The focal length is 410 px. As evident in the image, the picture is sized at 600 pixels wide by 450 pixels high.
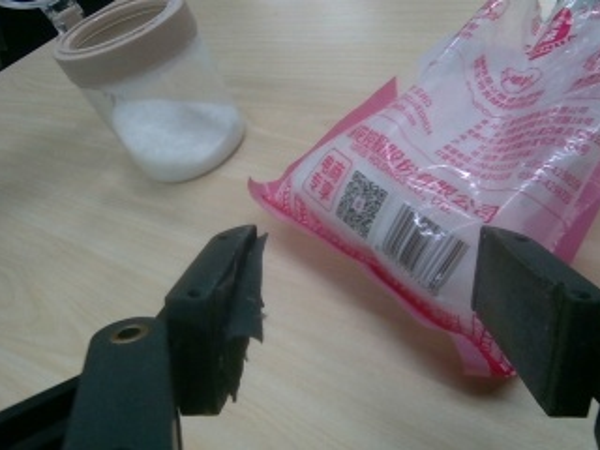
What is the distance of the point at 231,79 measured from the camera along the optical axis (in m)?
0.362

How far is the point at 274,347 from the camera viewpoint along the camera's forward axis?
0.178 meters

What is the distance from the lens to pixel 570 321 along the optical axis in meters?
0.063

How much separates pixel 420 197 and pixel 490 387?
2.83 inches

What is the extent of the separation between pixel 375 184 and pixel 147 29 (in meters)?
0.151

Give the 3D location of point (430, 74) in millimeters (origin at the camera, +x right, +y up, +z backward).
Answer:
(55, 63, -167)

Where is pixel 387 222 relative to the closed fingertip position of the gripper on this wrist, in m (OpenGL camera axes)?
(0.015, 0.008, -0.035)

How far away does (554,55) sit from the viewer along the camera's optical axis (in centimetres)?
16.0

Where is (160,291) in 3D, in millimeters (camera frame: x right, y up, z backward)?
(-73, -35, -221)

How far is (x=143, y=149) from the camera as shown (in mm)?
262

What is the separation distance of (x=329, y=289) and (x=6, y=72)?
59.6 centimetres

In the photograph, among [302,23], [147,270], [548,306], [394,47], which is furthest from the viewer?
[302,23]

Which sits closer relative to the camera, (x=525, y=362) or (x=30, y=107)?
(x=525, y=362)

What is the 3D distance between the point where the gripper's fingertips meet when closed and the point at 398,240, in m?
0.035

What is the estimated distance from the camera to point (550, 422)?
0.127 metres

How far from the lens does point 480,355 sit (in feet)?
0.425

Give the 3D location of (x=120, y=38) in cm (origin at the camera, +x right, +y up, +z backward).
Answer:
(-9.1, 9.5, -21.4)

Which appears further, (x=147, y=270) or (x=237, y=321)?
(x=147, y=270)

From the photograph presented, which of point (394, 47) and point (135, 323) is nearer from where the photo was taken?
point (135, 323)

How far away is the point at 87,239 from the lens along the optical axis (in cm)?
27.0

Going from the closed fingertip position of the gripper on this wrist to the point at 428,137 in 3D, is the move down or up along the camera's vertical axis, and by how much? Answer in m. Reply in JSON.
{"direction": "up", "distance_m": 0.041}

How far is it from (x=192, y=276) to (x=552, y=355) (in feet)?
0.213

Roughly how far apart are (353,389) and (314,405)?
16 millimetres

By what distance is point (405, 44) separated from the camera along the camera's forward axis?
1.040 feet

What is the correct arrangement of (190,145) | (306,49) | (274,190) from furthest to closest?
(306,49)
(190,145)
(274,190)

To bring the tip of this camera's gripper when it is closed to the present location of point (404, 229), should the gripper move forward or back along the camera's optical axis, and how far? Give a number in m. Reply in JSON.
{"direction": "forward", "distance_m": 0.029}

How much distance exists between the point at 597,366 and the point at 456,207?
0.075 metres
